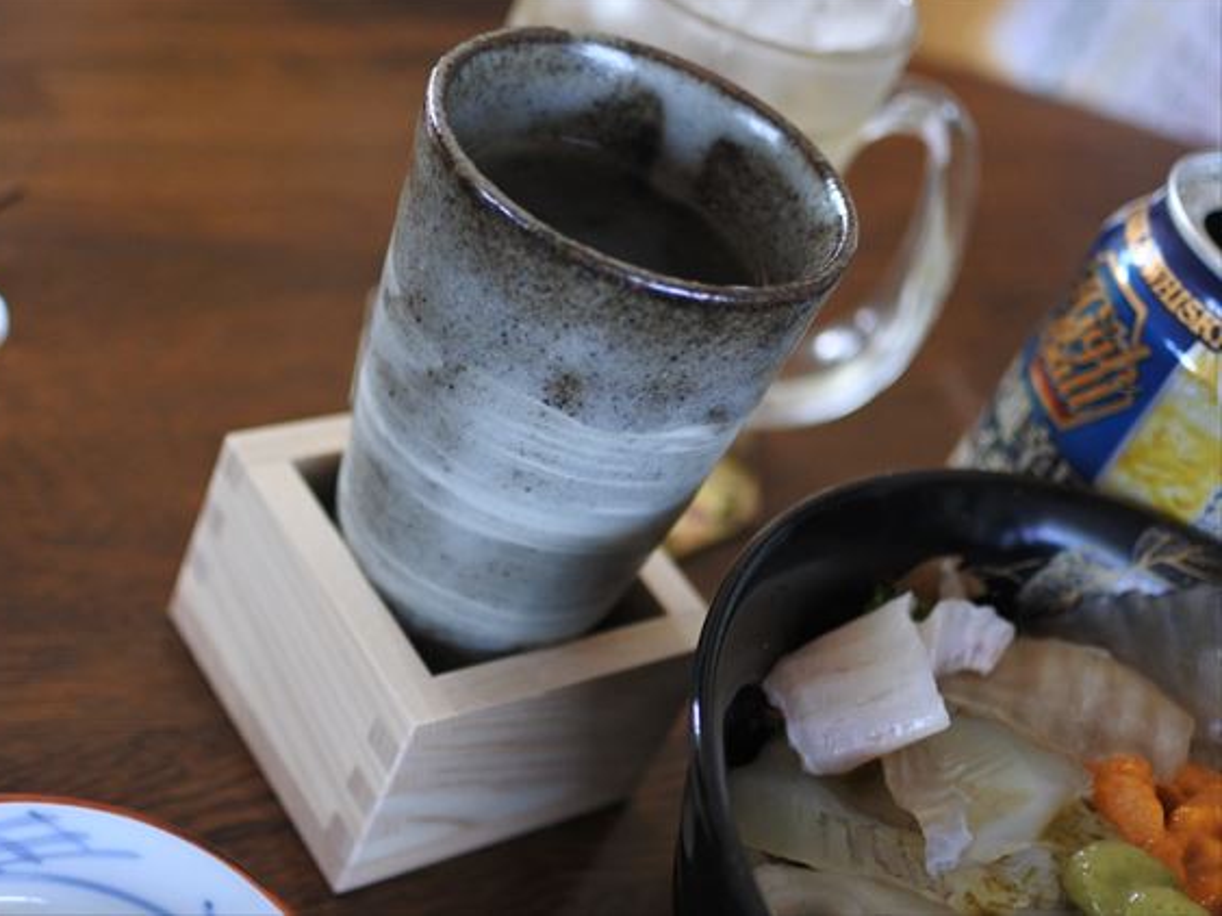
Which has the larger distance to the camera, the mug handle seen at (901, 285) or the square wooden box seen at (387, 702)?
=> the mug handle
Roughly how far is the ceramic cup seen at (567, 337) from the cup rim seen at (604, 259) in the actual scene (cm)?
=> about 1.7 centimetres
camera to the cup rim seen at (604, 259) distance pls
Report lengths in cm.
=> about 41.3 centimetres
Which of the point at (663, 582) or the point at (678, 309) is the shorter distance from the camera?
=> the point at (678, 309)
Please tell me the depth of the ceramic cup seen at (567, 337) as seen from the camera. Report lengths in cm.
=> about 42.2 centimetres
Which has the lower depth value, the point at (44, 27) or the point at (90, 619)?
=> the point at (90, 619)
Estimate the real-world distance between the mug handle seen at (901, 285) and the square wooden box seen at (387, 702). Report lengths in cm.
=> about 21.7 centimetres
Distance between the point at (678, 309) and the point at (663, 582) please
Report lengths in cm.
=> about 11.4 centimetres
